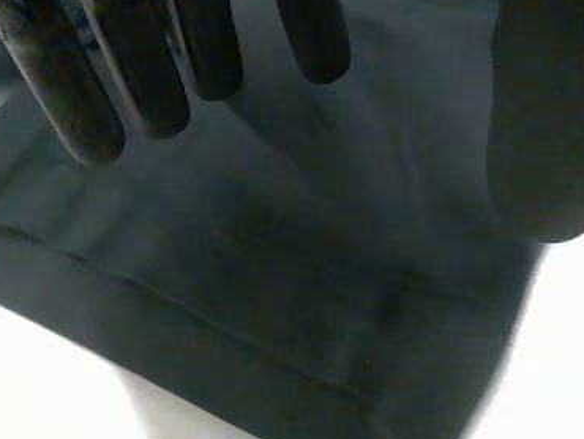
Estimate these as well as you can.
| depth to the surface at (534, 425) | 190 mm. |
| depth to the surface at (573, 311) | 208 mm. |
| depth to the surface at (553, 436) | 187 mm. |
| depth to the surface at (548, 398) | 193 mm. |
